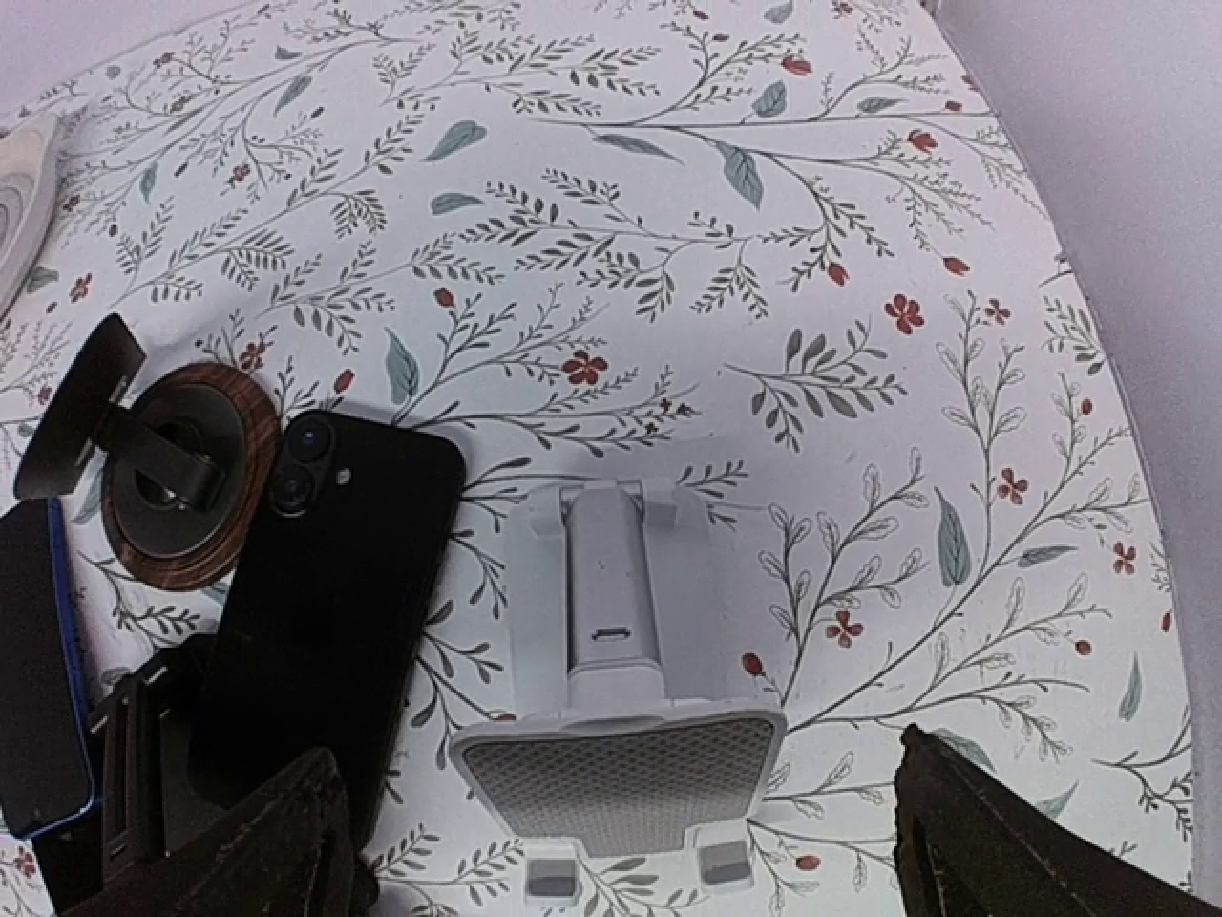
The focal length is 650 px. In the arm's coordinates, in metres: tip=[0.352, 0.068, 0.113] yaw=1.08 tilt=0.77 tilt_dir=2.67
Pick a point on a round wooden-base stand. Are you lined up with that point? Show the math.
Round wooden-base stand: at (182, 469)
Where the gripper would land if it went straight down: (624, 767)
Gap right in the image ≈ -0.157 m
Gap up in the image ≈ 0.081 m
Image right, in the arm's axes = (cos(yaw), sin(yaw)) = (cos(1.08), sin(1.08)) = (0.471, 0.882)
Image up, in the arm's axes = (-sin(yaw), cos(yaw)) = (-0.882, 0.471)
Move = gap right * image right + gap up * image up = -0.157 * (0.471, 0.882) + 0.081 * (-0.882, 0.471) = (-0.145, -0.100) m
New position = tip + move = (0.352, 0.068) + (-0.145, -0.100) = (0.207, -0.032) m
Distance to move = sqrt((-0.145)^2 + (-0.100)^2) = 0.176 m
Lined up (within 0.02 m)? 0.176 >= 0.02, so no
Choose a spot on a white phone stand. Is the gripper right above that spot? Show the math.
White phone stand: at (621, 652)
Where the gripper would land if it went straight down: (624, 767)
Gap right in the image ≈ -0.001 m
Gap up in the image ≈ 0.023 m
Image right, in the arm's axes = (cos(yaw), sin(yaw)) = (cos(1.08), sin(1.08)) = (0.471, 0.882)
Image up, in the arm's axes = (-sin(yaw), cos(yaw)) = (-0.882, 0.471)
Move = gap right * image right + gap up * image up = -0.001 * (0.471, 0.882) + 0.023 * (-0.882, 0.471) = (-0.021, 0.010) m
New position = tip + move = (0.352, 0.068) + (-0.021, 0.010) = (0.331, 0.078) m
Distance to move = sqrt((-0.021)^2 + 0.010^2) = 0.023 m
Lined up (within 0.02 m)? 0.023 >= 0.02, so no
